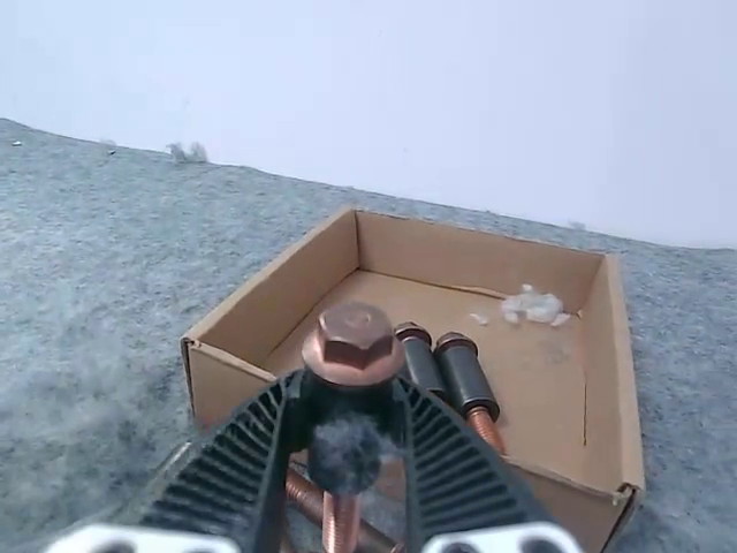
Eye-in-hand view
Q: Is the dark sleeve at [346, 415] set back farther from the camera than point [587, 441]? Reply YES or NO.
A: NO
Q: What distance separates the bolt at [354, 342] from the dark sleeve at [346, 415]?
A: roughly 16mm
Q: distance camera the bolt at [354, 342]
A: Maybe 104mm.
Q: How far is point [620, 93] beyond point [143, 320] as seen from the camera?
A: That's about 75mm.
